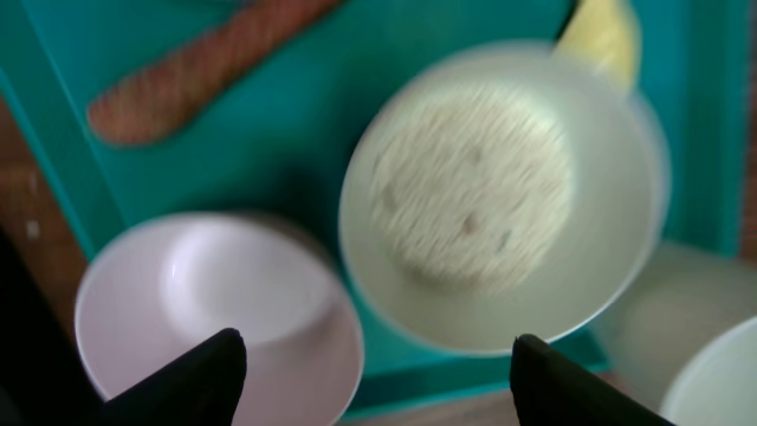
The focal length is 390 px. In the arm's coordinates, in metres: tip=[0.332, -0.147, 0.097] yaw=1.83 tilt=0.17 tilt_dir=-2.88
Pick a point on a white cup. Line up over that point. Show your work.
White cup: pixel (666, 329)
Going straight down, the gripper lands at: (377, 237)
Error right in the image ≈ 0.100 m
Error up in the image ≈ -0.015 m
Image right, in the arm's axes = (cos(yaw), sin(yaw)) = (cos(1.83), sin(1.83)) = (-0.256, 0.967)
Image up, in the arm's axes = (-sin(yaw), cos(yaw)) = (-0.967, -0.256)
Move = error right · image right + error up · image up = 0.100 · (-0.256, 0.967) + (-0.015) · (-0.967, -0.256) = (-0.011, 0.101) m
Goal = tip + move = (0.332, -0.147) + (-0.011, 0.101) = (0.321, -0.046) m
Distance to move = √((-0.011)² + 0.101²) = 0.102 m
Lined up before moving (within 0.02 m)? 0.102 ≥ 0.02, so no
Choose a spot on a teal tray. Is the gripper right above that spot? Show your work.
Teal tray: pixel (258, 157)
Going straight down, the gripper lands at: (377, 237)
Error right in the image ≈ -0.057 m
Error up in the image ≈ 0.032 m
Image right, in the arm's axes = (cos(yaw), sin(yaw)) = (cos(1.83), sin(1.83)) = (-0.256, 0.967)
Image up, in the arm's axes = (-sin(yaw), cos(yaw)) = (-0.967, -0.256)
Move = error right · image right + error up · image up = -0.057 · (-0.256, 0.967) + 0.032 · (-0.967, -0.256) = (-0.016, -0.063) m
Goal = tip + move = (0.332, -0.147) + (-0.016, -0.063) = (0.316, -0.210) m
Distance to move = √((-0.016)² + (-0.063)²) = 0.065 m
Lined up (within 0.02 m)? 0.065 ≥ 0.02, so no
